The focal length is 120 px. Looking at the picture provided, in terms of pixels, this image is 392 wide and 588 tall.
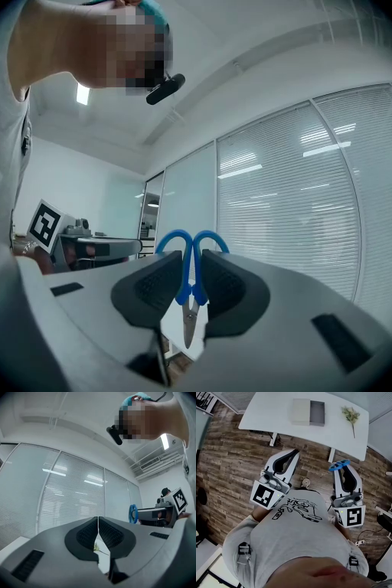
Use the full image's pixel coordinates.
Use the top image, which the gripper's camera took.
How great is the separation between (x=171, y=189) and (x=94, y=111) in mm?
2441

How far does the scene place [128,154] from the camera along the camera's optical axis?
2.29 m

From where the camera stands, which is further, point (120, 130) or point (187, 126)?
point (120, 130)

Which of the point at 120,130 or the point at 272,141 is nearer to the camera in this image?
the point at 272,141

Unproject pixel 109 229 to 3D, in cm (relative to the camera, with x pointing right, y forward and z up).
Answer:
(-163.3, 184.0, -64.3)

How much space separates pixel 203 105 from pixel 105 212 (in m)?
2.65

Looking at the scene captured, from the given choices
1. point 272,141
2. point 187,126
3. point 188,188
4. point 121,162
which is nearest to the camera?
point 272,141

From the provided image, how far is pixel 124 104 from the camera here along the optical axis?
1.66 metres

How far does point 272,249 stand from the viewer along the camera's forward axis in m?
0.69

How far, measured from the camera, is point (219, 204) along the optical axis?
1100 mm

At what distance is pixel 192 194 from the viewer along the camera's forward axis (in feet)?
4.49

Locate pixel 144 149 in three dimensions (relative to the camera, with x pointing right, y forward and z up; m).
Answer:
(-1.282, 2.613, 1.161)

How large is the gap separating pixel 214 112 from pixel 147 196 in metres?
2.09

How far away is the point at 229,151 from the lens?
1.18m

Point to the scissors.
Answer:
[191,256]

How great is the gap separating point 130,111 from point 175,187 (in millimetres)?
1934

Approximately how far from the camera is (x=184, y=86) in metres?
1.45

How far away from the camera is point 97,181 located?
177.9 centimetres
